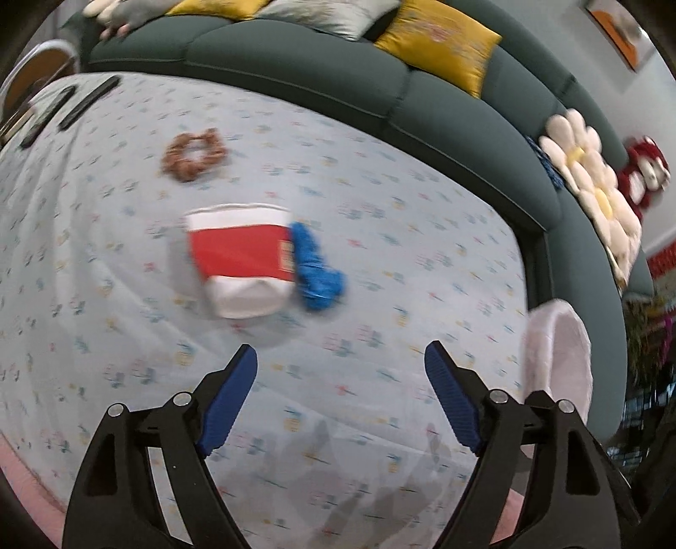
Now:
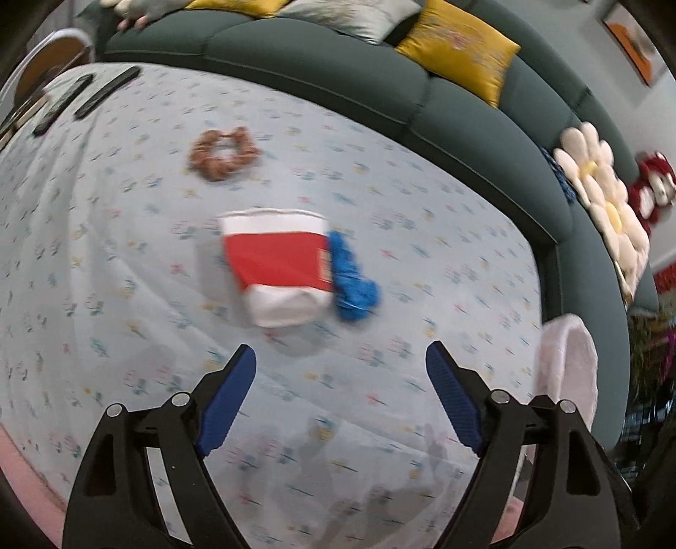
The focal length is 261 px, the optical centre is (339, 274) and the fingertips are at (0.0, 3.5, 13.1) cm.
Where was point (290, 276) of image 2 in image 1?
[250, 267]
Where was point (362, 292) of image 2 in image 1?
[326, 282]
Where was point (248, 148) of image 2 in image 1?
[217, 148]
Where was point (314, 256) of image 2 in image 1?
[275, 247]
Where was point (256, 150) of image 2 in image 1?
[224, 150]
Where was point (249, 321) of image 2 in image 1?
[212, 312]
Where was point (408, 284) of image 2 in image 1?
[376, 272]
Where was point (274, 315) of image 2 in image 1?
[234, 305]
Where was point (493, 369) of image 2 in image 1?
[474, 357]
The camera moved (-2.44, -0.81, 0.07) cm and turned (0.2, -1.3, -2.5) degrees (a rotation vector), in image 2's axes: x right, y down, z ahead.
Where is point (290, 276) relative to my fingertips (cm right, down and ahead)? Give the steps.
Same point in image 1: (250, 267)
Lens distortion: too large to triangulate
Depth ~ 17.7 cm
Right of the camera = (x - centre x) * depth / focal length = (290 - 339) * 17.7 / 261 = -3.3 cm
Down from the camera = (y - centre y) * depth / focal length = (276 - 274) * 17.7 / 261 = 0.1 cm
From the fingertips = (right, down, depth) - fingertips = (-3.3, 0.1, 17.7) - (0.0, 3.5, 13.1) = (-3.3, -3.4, 4.6) cm
Between the fingers? no
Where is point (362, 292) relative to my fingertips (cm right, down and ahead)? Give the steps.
Same point in image 1: (326, 282)
Lens distortion: small
Corrected for the turn = (326, 282) rotated by (-0.2, 1.3, 2.5) degrees = (332, 282)
Shift in x = 332 - 362 = -30 px
Pixels from centre = 332 - 339 = -7 px
Depth = (focal length * move right - pixels from centre * move ahead) / shift = (261 * (-2.44) - (-7) * 0.07) / (-30) = (-636.84 - (-0.49)) / (-30) = -636.35 / (-30) = 21.2 cm
Right of the camera = (x - centre x) * depth / focal length = (362 - 339) * 21.2 / 261 = 1.9 cm
Down from the camera = (y - centre y) * depth / focal length = (292 - 274) * 21.2 / 261 = 1.5 cm
From the fingertips = (right, down, depth) - fingertips = (1.9, 1.5, 21.2) - (0.0, 3.5, 13.1) = (1.9, -2.0, 8.1) cm
Between the fingers? no
